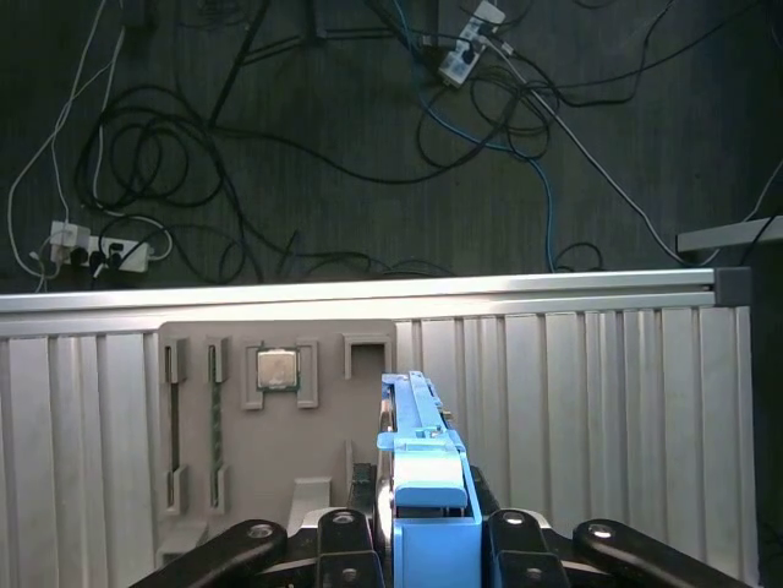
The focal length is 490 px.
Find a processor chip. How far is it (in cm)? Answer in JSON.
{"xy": [275, 368], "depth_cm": 41.5}
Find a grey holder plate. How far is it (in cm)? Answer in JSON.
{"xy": [196, 368], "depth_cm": 41.6}
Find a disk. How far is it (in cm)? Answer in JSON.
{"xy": [420, 456], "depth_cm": 12.6}
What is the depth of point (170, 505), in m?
0.402
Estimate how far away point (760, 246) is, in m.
1.390
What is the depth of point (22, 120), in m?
1.206
